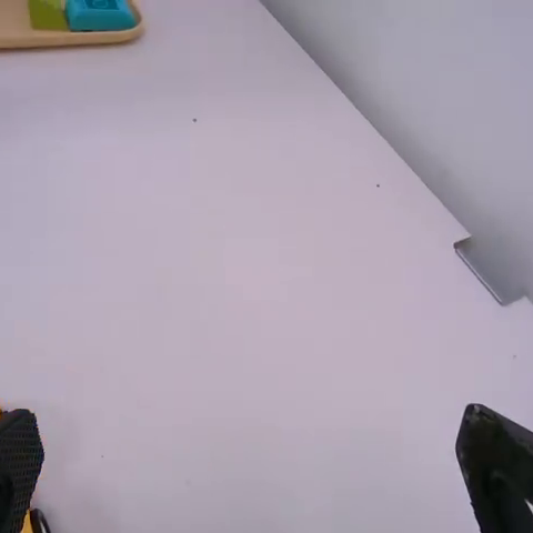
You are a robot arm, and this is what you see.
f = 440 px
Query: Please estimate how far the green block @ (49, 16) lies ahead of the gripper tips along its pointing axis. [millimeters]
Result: 393 mm.
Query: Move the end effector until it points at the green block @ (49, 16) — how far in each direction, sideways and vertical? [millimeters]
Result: Go 184 mm to the left and 112 mm up.
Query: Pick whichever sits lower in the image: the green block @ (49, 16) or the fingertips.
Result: The fingertips are lower in the image.
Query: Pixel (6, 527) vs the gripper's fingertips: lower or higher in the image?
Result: Pixel (6, 527) is lower in the image.
